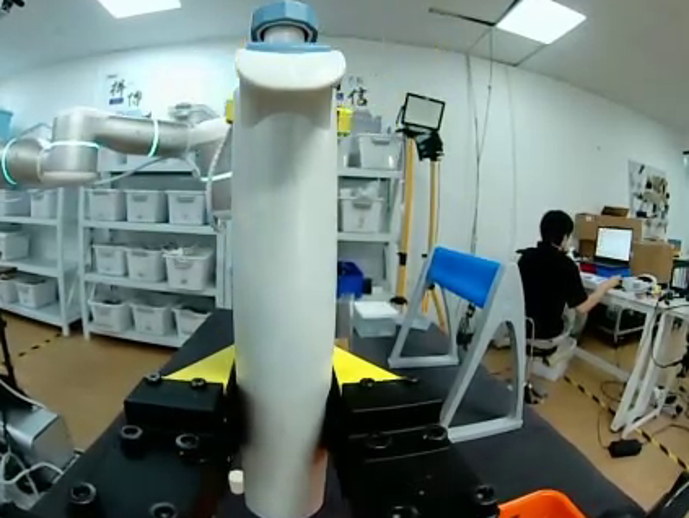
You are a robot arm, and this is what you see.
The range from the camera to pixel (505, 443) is 0.43 metres.
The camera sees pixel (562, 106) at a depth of 2.88 metres.
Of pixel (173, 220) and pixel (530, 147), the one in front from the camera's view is pixel (173, 220).
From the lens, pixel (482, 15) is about 2.00 metres away.
